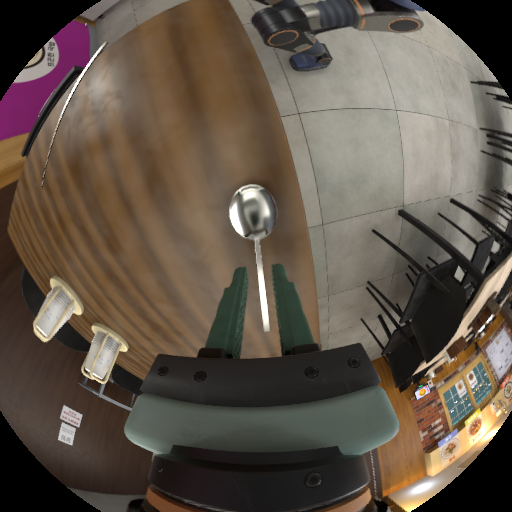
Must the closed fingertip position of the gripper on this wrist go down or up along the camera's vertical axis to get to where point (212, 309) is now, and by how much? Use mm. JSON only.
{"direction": "down", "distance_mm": 57}

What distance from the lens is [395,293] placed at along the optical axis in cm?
130.1

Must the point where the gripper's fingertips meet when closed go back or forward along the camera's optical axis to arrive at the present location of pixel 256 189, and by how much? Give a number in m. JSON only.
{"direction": "back", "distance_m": 0.025}

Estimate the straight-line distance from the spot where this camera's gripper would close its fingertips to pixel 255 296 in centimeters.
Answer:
6.2

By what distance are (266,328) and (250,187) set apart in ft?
0.65

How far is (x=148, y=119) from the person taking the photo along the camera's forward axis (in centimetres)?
10.6

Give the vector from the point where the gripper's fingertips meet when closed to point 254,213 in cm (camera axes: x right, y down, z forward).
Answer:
(-0.5, -5.5, -0.9)

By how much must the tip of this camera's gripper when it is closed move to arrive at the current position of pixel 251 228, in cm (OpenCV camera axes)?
(-0.8, -4.2, -0.2)

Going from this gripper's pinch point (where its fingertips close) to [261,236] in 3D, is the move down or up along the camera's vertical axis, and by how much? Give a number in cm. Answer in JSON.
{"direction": "up", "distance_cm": 3.4}

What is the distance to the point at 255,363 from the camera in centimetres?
5.4

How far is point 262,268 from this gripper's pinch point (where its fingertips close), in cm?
2.1

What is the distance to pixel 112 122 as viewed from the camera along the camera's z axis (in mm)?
99

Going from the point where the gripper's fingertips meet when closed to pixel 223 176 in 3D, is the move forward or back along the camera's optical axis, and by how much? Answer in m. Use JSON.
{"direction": "back", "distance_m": 0.027}

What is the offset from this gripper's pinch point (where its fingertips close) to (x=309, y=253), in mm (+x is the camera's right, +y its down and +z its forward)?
(53, -19, 17)

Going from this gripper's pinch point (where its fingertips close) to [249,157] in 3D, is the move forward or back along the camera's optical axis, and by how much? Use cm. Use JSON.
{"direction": "back", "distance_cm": 3.5}

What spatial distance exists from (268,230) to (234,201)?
4.1cm

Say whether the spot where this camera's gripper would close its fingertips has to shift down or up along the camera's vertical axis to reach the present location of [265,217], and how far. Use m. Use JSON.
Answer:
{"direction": "up", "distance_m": 0.051}

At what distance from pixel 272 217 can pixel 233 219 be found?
0.04m

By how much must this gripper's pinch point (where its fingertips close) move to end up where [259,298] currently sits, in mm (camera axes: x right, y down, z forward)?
(1, 37, 53)

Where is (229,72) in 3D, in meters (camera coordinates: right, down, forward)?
(-0.021, -0.146, 0.089)
